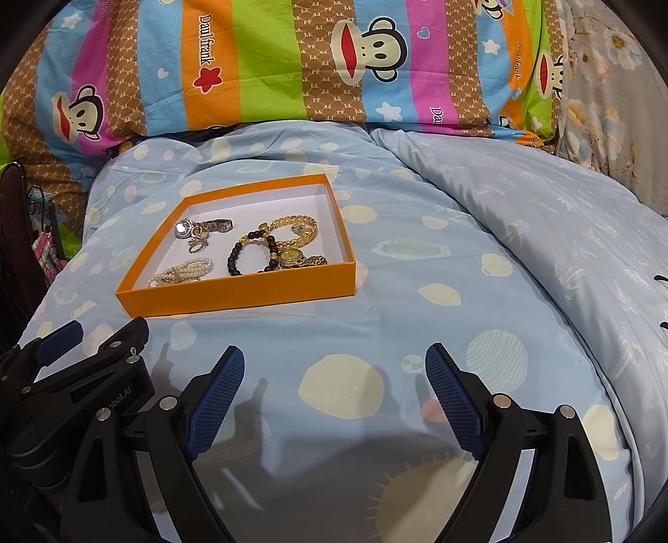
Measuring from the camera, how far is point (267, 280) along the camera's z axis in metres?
0.17

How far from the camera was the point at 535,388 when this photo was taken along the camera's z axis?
0.12 meters

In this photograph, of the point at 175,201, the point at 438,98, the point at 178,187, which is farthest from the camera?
the point at 438,98

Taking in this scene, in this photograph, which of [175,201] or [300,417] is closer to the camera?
[300,417]

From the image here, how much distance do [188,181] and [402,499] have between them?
53.7 centimetres

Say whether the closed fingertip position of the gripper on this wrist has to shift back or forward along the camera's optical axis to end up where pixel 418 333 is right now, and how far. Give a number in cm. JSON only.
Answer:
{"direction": "forward", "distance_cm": 3.6}

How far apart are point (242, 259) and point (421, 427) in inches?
8.18

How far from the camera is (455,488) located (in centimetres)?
8.9

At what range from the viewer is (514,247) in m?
0.22

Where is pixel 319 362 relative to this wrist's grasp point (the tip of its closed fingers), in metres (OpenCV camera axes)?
(-0.011, 0.013, 0.024)

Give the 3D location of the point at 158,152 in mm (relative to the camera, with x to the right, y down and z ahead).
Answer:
(-437, -316, 467)

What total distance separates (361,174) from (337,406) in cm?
33.2

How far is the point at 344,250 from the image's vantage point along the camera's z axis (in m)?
0.22

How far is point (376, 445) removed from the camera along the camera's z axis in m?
0.11

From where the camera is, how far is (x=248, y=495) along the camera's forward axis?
0.299 feet

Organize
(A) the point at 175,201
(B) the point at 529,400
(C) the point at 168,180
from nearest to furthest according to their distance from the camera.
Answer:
1. (B) the point at 529,400
2. (A) the point at 175,201
3. (C) the point at 168,180

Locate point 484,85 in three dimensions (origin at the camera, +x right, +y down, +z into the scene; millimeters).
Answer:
(443, -581, 505)

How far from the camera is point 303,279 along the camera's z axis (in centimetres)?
17.6

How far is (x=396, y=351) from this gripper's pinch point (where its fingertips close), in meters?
0.05

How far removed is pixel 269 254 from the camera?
0.24 metres

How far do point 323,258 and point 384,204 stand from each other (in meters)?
0.15

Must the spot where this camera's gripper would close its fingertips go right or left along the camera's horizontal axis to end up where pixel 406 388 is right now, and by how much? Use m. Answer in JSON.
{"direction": "right", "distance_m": 0.040}

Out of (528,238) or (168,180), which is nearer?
(528,238)

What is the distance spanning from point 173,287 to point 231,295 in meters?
0.05

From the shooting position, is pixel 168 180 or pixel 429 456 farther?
pixel 168 180

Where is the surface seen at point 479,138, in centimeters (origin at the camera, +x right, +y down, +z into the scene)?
(41.1, -41.0, 57.6)

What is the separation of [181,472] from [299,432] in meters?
0.09
